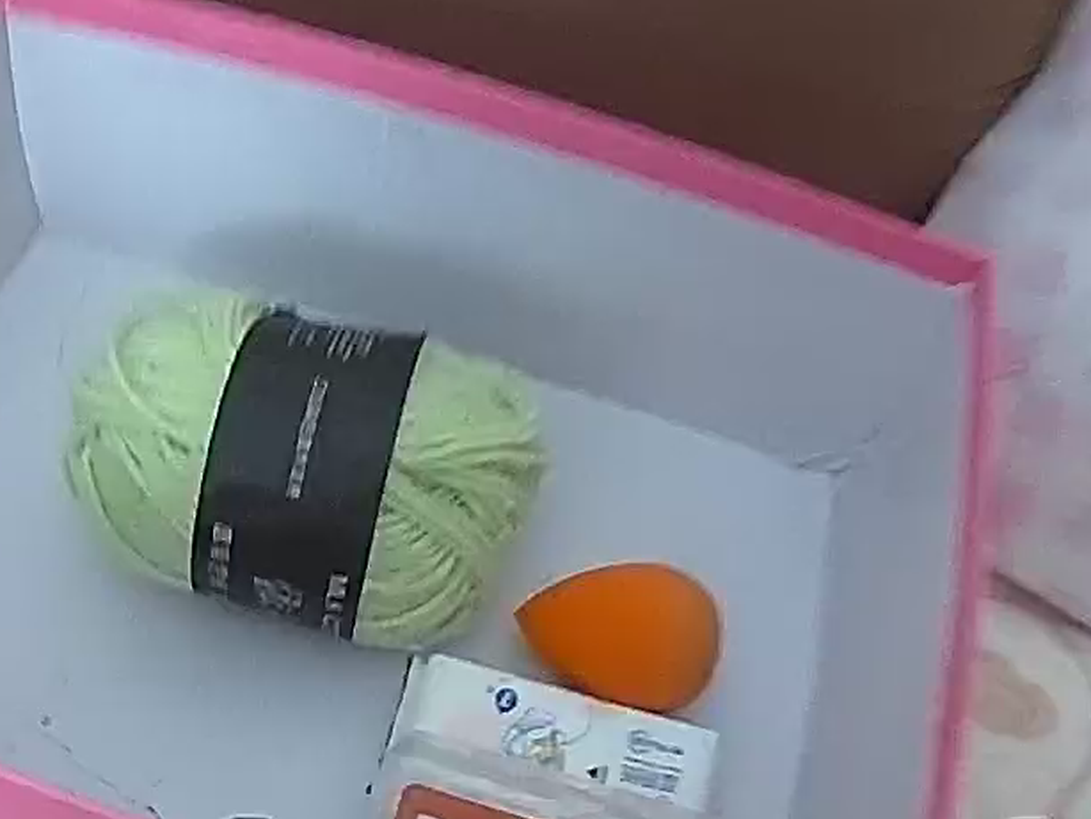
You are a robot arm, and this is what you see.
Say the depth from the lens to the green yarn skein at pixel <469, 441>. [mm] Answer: Around 314mm.
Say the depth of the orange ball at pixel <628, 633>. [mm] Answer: Around 344mm.
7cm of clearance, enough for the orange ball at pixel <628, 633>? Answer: Yes.
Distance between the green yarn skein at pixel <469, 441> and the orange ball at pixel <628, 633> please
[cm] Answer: About 6.8cm, straight-line.
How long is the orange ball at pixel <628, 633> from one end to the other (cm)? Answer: Estimated 5.2cm.
